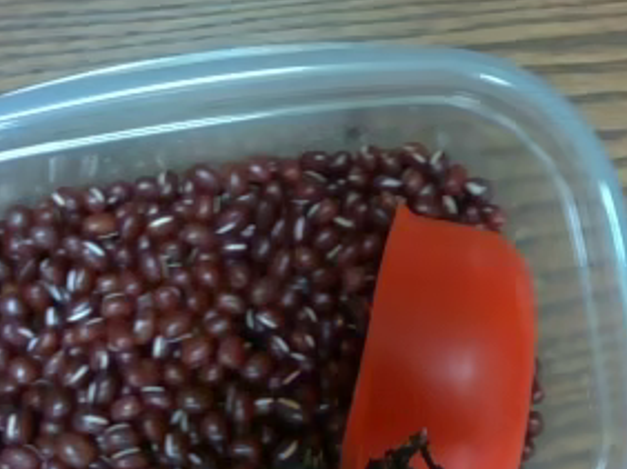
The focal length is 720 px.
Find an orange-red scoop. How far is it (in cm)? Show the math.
Position in the image: (450, 347)
Edges: (363, 357), (527, 391)
Apparent size = sqrt((527 - 363)**2 + (391 - 357)**2) = 167 px
Actual size ~ 3.0 cm
Depth = focal length * actual size / apparent size = 720 * 3.0 / 167 = 12.9 cm
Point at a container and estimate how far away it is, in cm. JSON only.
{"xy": [123, 121], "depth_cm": 13.5}
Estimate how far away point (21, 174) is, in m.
0.14
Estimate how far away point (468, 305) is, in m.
0.13
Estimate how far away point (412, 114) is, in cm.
15.5
